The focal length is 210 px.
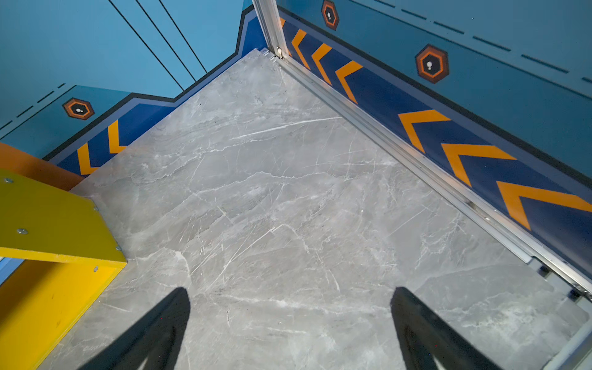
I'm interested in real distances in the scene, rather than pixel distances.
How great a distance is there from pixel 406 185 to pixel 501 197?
0.12m

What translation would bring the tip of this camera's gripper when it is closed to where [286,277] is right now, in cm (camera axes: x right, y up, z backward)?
(-0.2, -8.1, -20.5)

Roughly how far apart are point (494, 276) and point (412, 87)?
24.9cm

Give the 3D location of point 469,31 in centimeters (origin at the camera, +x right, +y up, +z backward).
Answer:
(18.3, 14.0, -21.0)

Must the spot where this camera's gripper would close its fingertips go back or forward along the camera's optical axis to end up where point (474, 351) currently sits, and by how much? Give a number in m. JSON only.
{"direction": "back", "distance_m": 0.035}

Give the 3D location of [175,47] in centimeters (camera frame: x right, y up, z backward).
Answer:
(-25.3, 27.6, -46.3)

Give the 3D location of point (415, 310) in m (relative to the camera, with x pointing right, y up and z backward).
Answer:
(0.047, -0.045, -0.077)

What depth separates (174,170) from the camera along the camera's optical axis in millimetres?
444

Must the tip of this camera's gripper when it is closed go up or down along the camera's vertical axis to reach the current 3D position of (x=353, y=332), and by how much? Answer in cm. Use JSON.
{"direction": "down", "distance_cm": 12.5}

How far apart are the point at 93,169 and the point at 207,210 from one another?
37.7 cm

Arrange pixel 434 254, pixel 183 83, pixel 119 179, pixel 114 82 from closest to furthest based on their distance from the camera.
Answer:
pixel 434 254 < pixel 114 82 < pixel 119 179 < pixel 183 83

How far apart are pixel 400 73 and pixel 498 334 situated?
32.3 centimetres

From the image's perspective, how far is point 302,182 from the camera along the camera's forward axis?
14.02 inches

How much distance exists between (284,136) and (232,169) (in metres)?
0.12

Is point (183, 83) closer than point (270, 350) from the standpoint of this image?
No

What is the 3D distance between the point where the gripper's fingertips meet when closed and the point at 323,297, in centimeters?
21.2

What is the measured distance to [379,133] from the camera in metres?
0.38

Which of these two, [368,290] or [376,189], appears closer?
[368,290]

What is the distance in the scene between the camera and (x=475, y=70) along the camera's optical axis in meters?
0.23

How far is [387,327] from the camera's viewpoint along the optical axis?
24.8 cm

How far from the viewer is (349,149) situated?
360 mm

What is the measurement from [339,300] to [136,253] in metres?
0.36

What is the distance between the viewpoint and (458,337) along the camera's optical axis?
6.4 centimetres

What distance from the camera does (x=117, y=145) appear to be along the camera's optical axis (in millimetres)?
520

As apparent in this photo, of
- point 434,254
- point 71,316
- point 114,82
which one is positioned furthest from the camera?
point 114,82

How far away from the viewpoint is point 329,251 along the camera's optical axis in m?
0.30

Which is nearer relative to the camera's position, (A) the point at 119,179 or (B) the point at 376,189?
(B) the point at 376,189
